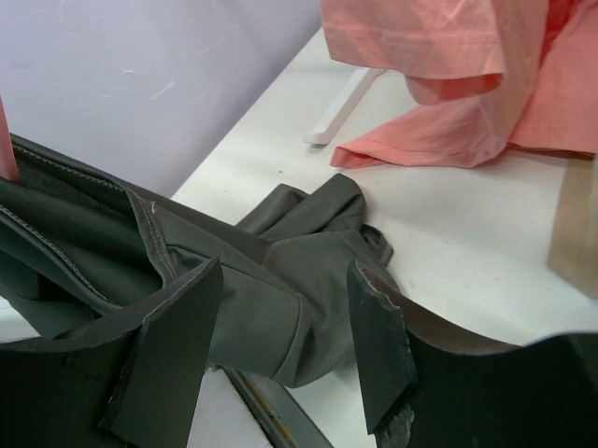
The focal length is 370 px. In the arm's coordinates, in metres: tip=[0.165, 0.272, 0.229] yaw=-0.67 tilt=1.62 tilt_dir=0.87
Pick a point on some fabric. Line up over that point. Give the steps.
Fabric: pixel (470, 56)
Where the gripper would land: (442, 408)
Gap right in the image ≈ 0.107 m
Gap up in the image ≈ 0.132 m
Image right, in the arm's axes = (cos(yaw), sin(yaw)) = (cos(-0.67), sin(-0.67)) = (0.784, -0.621)
Image up, in the arm's axes = (-sin(yaw), cos(yaw)) = (0.621, 0.784)
Move = gap right · image right + gap up · image up = 0.107 · (0.784, -0.621) + 0.132 · (0.621, 0.784) = (0.166, 0.037) m
Goal = tip + move = (0.165, 0.272) + (0.166, 0.037) = (0.331, 0.309) m
Length of the move = √(0.166² + 0.037²) = 0.170 m
Lined up before moving (within 0.02 m)? 0.170 ≥ 0.02, so no
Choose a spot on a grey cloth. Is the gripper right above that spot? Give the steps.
Grey cloth: pixel (110, 242)
Where the gripper would land: (442, 408)
Gap right in the image ≈ -0.106 m
Gap up in the image ≈ 0.046 m
Image right, in the arm's axes = (cos(yaw), sin(yaw)) = (cos(-0.67), sin(-0.67)) = (0.784, -0.621)
Image up, in the arm's axes = (-sin(yaw), cos(yaw)) = (0.621, 0.784)
Move = gap right · image right + gap up · image up = -0.106 · (0.784, -0.621) + 0.046 · (0.621, 0.784) = (-0.055, 0.102) m
Goal = tip + move = (0.165, 0.272) + (-0.055, 0.102) = (0.110, 0.374) m
Length of the move = √((-0.055)² + 0.102²) = 0.116 m
Lined up (within 0.02 m)? 0.116 ≥ 0.02, so no
